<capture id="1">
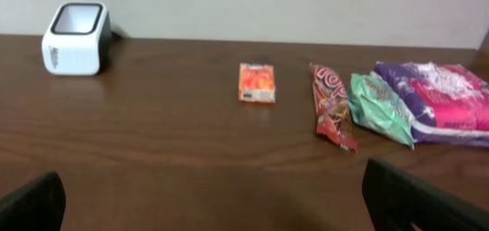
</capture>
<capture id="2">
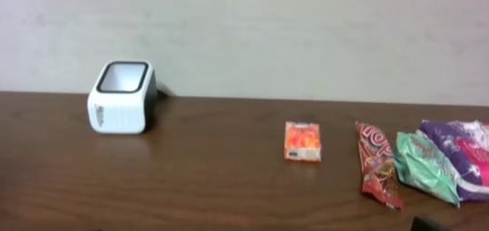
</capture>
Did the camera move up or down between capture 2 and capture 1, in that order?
down
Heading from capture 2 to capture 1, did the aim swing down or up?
down
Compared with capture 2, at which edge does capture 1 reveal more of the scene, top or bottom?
bottom
